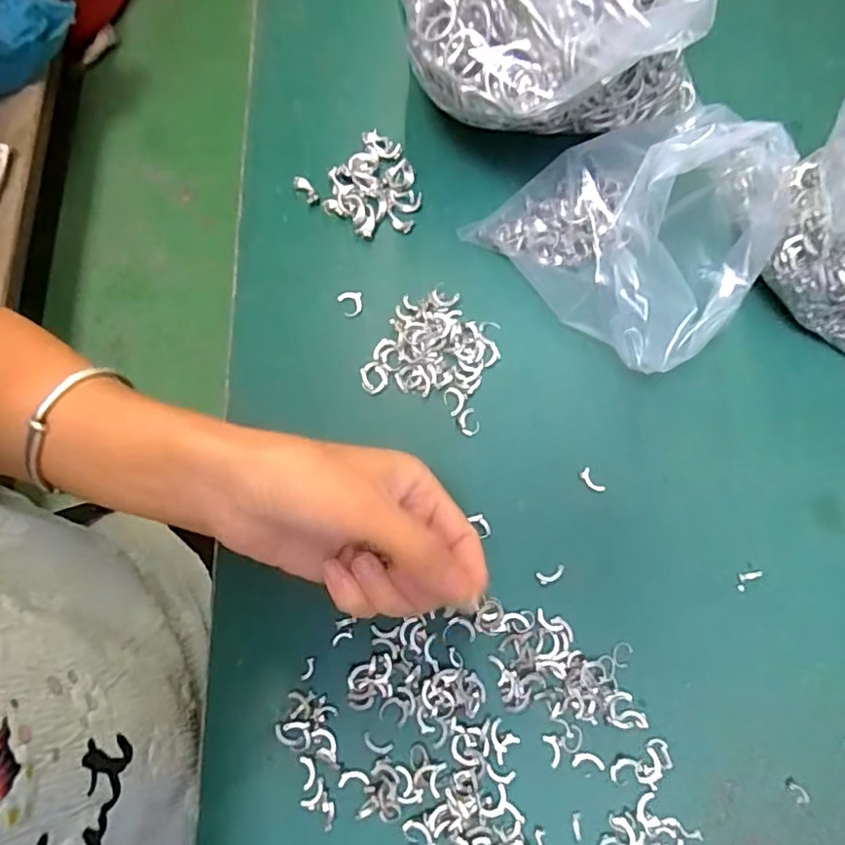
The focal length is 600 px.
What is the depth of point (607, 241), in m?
0.237
